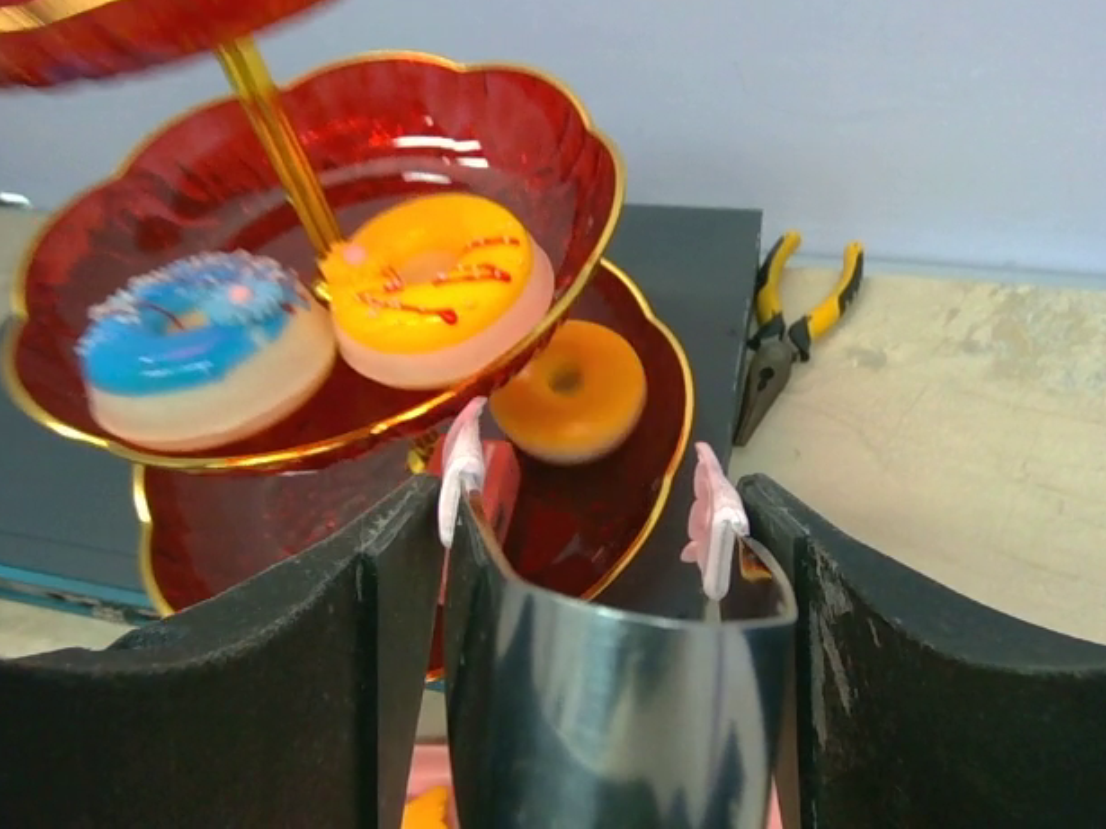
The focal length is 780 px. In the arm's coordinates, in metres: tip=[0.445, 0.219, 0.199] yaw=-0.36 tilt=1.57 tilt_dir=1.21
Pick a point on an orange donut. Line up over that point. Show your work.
Orange donut: at (565, 410)
Going straight down, the gripper lands at: (653, 768)
Error right in the picture: about -0.025 m
Error up in the picture: about 0.117 m
Picture right, in the arm's axes = (cos(yaw), sin(yaw)) = (cos(-0.36), sin(-0.36)) = (0.936, -0.352)
Picture up, in the arm's axes = (-sin(yaw), cos(yaw)) = (0.352, 0.936)
Move = error right * picture right + error up * picture up = -0.025 * (0.936, -0.352) + 0.117 * (0.352, 0.936) = (0.018, 0.118) m
New position = tip + move = (0.445, 0.219) + (0.018, 0.118) = (0.463, 0.337) m
Length of the move = sqrt(0.018^2 + 0.118^2) = 0.119 m
Lined up to begin with (within 0.02 m)? 0.119 >= 0.02, so no
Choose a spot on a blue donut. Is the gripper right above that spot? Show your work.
Blue donut: at (200, 311)
Going straight down, the gripper lands at: (653, 768)
Error right in the picture: about -0.112 m
Error up in the picture: about 0.075 m
Picture right, in the arm's axes = (cos(yaw), sin(yaw)) = (cos(-0.36), sin(-0.36)) = (0.936, -0.352)
Picture up, in the arm's axes = (-sin(yaw), cos(yaw)) = (0.352, 0.936)
Move = error right * picture right + error up * picture up = -0.112 * (0.936, -0.352) + 0.075 * (0.352, 0.936) = (-0.078, 0.110) m
New position = tip + move = (0.445, 0.219) + (-0.078, 0.110) = (0.367, 0.329) m
Length of the move = sqrt((-0.078)^2 + 0.110^2) = 0.135 m
Lined up (within 0.02 m)? 0.135 >= 0.02, so no
